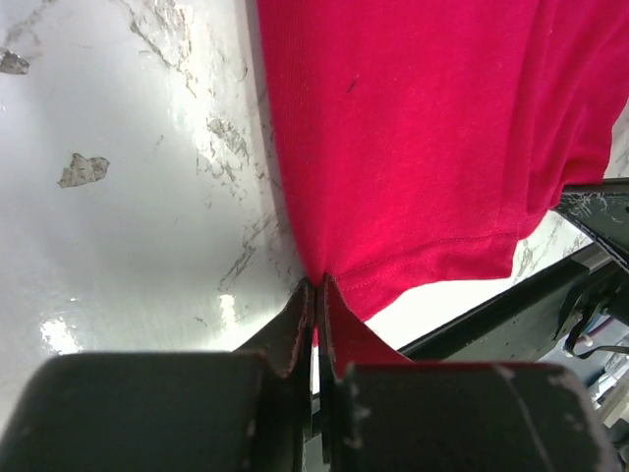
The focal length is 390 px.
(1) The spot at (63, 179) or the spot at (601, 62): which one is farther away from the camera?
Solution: spot at (601, 62)
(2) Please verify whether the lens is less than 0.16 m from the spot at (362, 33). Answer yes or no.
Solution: yes
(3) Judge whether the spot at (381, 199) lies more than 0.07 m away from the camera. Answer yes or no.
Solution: yes
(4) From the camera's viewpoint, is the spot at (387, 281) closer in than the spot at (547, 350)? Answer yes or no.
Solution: yes
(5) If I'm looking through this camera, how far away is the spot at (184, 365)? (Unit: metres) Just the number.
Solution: 0.03
